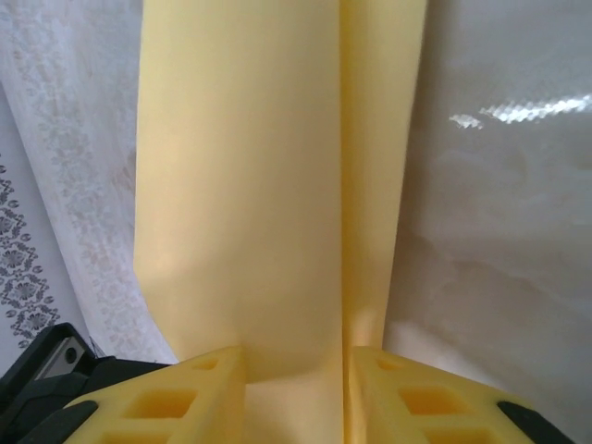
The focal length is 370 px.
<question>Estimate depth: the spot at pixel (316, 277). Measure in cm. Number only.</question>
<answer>9.4</answer>
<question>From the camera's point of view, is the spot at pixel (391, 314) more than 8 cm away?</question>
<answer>yep</answer>
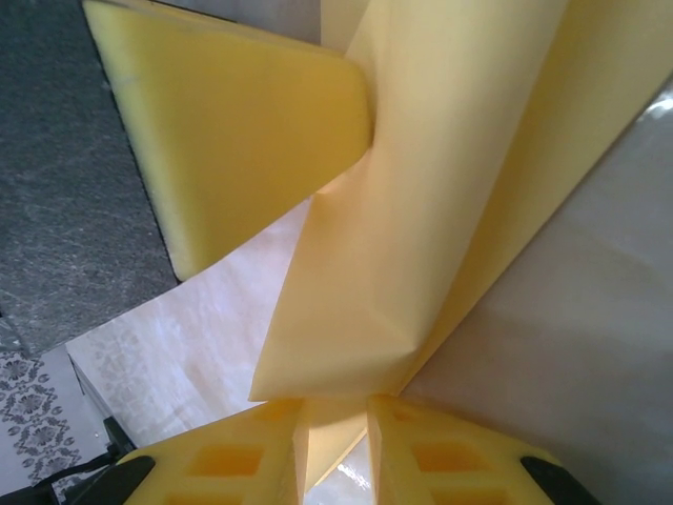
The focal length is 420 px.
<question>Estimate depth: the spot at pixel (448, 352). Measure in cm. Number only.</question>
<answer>8.0</answer>
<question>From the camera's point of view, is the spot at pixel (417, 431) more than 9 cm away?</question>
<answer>nope</answer>
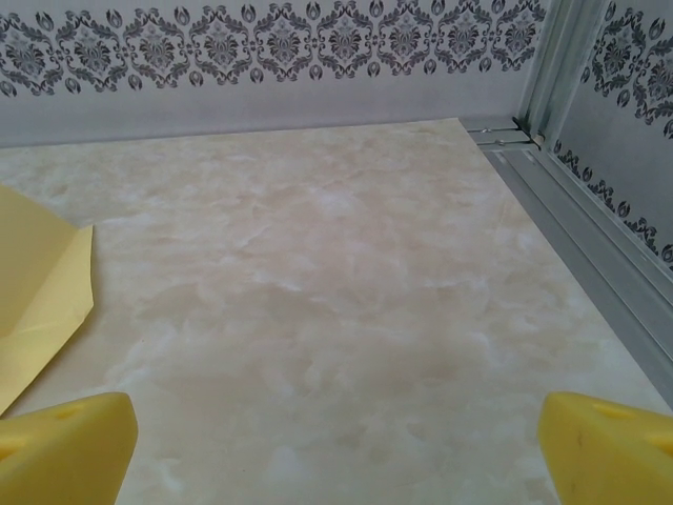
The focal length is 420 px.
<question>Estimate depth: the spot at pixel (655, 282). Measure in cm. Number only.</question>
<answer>28.6</answer>
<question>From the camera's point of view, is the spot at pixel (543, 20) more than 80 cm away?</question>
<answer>nope</answer>
